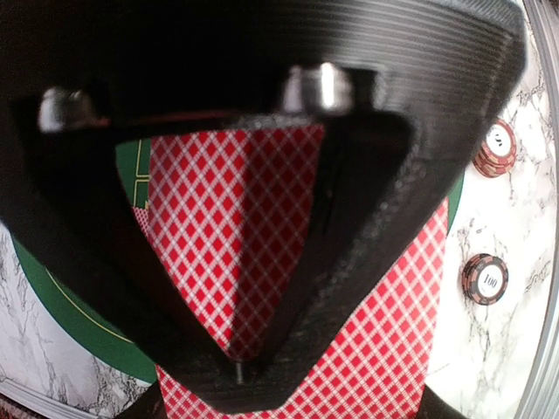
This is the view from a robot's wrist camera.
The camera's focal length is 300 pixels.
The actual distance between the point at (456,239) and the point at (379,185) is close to 21.5 cm.
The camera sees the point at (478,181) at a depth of 20.7 cm.
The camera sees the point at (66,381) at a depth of 22.1 cm.
